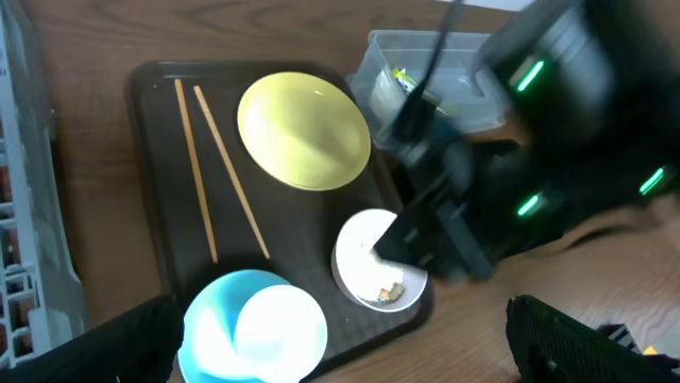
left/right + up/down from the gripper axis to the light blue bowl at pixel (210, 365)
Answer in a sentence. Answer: The alignment correction needed for the light blue bowl at pixel (210, 365) in the end effector's frame is 12.4 centimetres to the left and 21.8 centimetres down.
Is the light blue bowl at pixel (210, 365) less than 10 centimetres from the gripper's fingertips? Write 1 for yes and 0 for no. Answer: 0
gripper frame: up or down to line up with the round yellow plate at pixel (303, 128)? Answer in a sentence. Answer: To aim directly at the round yellow plate at pixel (303, 128), the end effector must shift, in its own frame, down.
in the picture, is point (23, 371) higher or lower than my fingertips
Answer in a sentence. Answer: In the picture, point (23, 371) appears lower than the fingertips.
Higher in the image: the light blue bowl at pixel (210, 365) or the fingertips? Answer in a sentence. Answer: In the image, the fingertips appear higher than the light blue bowl at pixel (210, 365).
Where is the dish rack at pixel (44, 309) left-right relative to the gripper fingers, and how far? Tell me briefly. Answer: Maybe 19.1 centimetres to the left.
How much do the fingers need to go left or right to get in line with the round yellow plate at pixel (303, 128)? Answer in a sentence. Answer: I'd say 5.5 centimetres to the left.
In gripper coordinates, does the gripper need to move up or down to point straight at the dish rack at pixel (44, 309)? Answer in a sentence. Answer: In the tool frame, pointing straight at the dish rack at pixel (44, 309) requires the gripper to move down.
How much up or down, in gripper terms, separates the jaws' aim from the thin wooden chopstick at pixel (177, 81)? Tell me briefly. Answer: A correction of 0.7 centimetres up.
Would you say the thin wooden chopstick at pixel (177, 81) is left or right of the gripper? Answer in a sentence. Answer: It's left for the thin wooden chopstick at pixel (177, 81).
